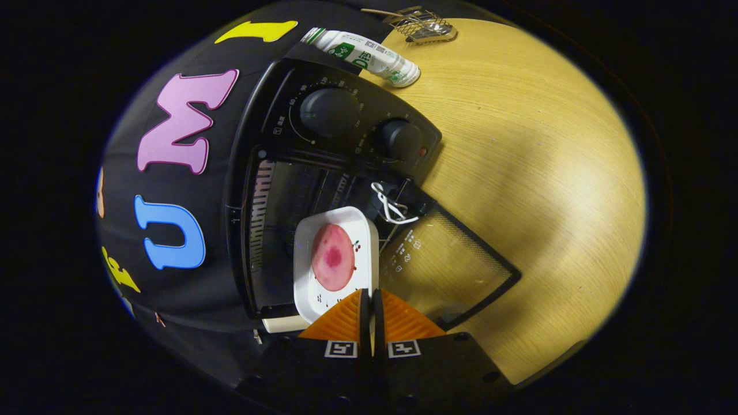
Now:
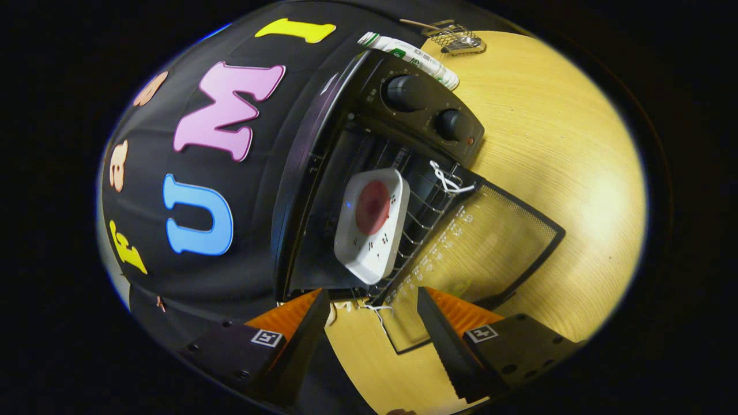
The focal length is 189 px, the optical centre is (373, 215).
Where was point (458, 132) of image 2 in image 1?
[399, 151]
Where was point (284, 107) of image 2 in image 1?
[239, 112]
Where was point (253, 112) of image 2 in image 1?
[207, 121]
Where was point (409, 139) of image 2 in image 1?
[338, 167]
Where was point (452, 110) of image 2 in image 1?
[395, 120]
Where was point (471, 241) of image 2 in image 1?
[426, 259]
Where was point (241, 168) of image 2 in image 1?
[202, 180]
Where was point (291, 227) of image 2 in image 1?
[236, 269]
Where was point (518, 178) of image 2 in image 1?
[480, 193]
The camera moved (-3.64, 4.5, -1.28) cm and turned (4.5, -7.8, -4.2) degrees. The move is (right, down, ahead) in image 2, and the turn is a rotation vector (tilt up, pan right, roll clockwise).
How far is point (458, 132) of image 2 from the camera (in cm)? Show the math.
Match in image 1: (399, 151)
Lens distortion: too large to triangulate
Estimated depth ≈ 15.3 cm
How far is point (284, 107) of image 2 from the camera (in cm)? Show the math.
Match in image 1: (239, 112)
Lens distortion: too large to triangulate
Estimated depth ≈ 43.0 cm
